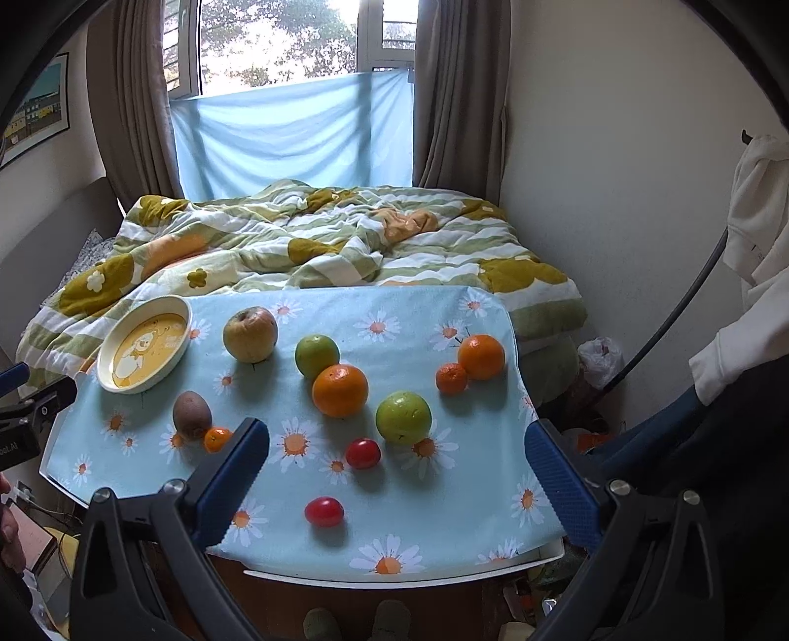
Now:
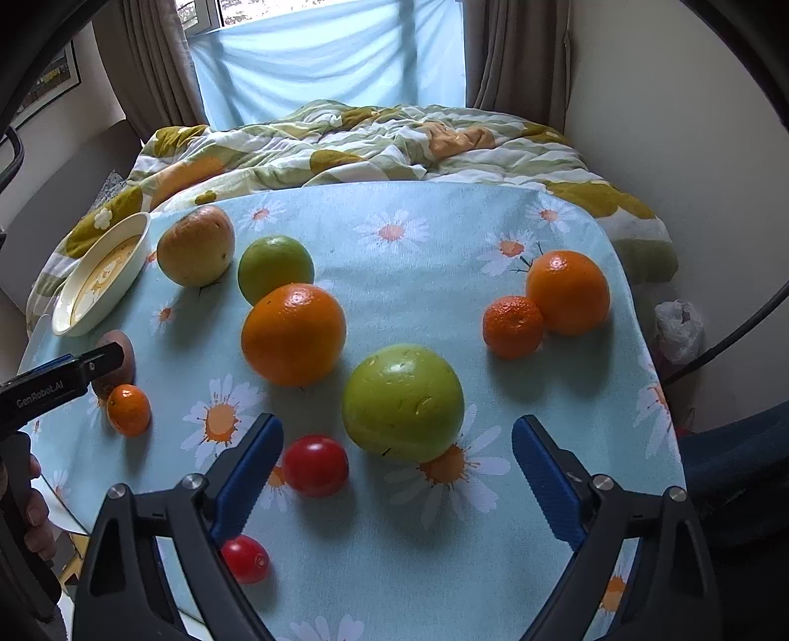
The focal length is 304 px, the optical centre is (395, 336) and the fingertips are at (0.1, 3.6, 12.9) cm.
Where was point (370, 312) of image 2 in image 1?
[374, 377]
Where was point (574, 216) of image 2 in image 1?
[490, 305]
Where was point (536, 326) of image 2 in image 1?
[463, 377]
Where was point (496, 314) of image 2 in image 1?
[442, 373]
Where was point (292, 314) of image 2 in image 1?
[345, 380]
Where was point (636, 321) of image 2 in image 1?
[518, 368]
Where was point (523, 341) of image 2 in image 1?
[457, 385]
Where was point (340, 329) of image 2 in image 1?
[367, 386]
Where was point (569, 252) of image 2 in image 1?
[481, 335]
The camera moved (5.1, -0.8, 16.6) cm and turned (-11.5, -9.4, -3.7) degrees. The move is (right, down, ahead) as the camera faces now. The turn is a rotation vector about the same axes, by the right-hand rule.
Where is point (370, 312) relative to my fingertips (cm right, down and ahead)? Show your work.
Same point in image 1: (374, 377)
Lens distortion: small
With the camera's turn undone = (374, 377) rotated by (11.5, 9.4, 3.7) degrees = (423, 316)
Disparity in x = 423 - 370 = 53 px
Pixels from centre = 423 - 395 = 28 px
Depth = (focal length * move right - pixels from centre * move ahead) / disparity = (304 * 5.1 - 28 * 16.6) / 53 = (1550.4 - 464.8) / 53 = 1085.6 / 53 = 20.5 cm
Right of the camera = (x - centre x) * depth / focal length = (370 - 395) * 20.5 / 304 = -1.7 cm
Down from the camera = (y - centre y) * depth / focal length = (312 - 336) * 20.5 / 304 = -1.6 cm
Offset = (right, down, depth) - fingertips = (-1.7, -1.6, 20.5) - (0.1, 3.6, 12.9) = (-1.8, -5.2, 7.6) cm
Between the fingers? no
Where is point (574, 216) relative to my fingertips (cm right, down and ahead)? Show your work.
Same point in image 1: (490, 305)
Lens distortion: too large to triangulate
Estimated depth ~ 23.9 cm
Right of the camera ~ 17.3 cm
Down from the camera ~ -11.6 cm
Offset = (right, down, depth) - fingertips = (17.3, -11.6, 23.9) - (0.1, 3.6, 12.9) = (17.2, -15.2, 11.0) cm
Between the fingers? no
